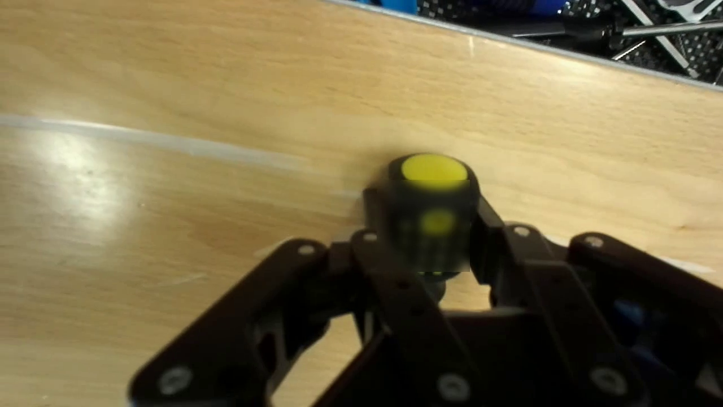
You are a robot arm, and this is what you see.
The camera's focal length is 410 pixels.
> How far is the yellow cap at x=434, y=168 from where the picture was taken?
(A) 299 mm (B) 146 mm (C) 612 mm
B
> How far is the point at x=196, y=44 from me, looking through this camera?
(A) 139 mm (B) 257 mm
A
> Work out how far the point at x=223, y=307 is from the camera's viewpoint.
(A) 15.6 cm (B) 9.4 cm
B
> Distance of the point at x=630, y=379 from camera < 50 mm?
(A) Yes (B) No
B
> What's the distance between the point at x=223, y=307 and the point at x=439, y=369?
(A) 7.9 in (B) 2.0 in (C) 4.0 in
B
